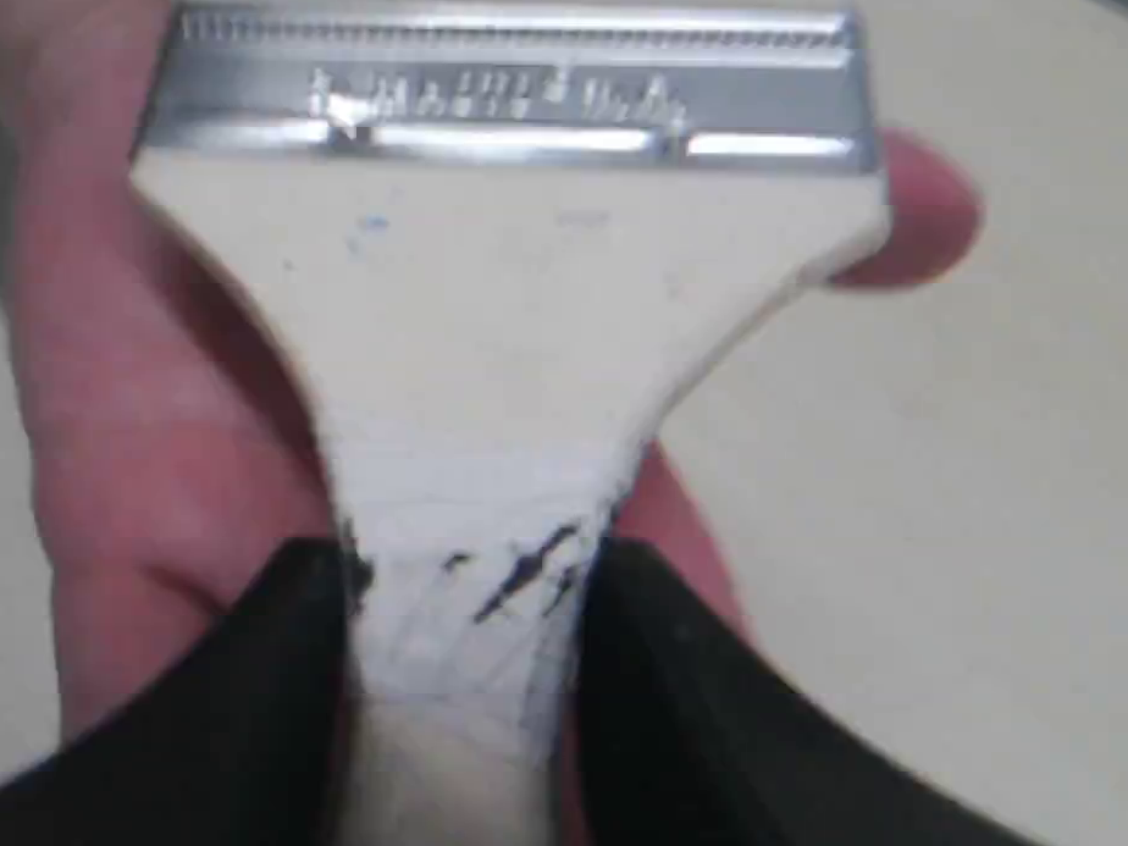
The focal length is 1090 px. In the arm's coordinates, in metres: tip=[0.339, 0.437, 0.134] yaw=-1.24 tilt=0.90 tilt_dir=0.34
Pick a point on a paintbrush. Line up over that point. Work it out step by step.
Paintbrush: pixel (504, 302)
Going straight down, the gripper lands at: (465, 623)
Gap right in the picture ≈ 0.003 m
Gap up in the picture ≈ 0.021 m
Picture right, in the arm's axes = (cos(yaw), sin(yaw)) = (cos(-1.24), sin(-1.24)) = (0.325, -0.946)
Picture up, in the arm's axes = (-sin(yaw), cos(yaw)) = (0.946, 0.325)
Move = gap right · picture right + gap up · picture up = 0.003 · (0.325, -0.946) + 0.021 · (0.946, 0.325) = (0.021, 0.004) m
Goal = tip + move = (0.339, 0.437) + (0.021, 0.004) = (0.360, 0.441) m
Distance to move = √(0.021² + 0.004²) = 0.021 m
Lined up before moving (within 0.02 m)? 0.021 ≥ 0.02, so no
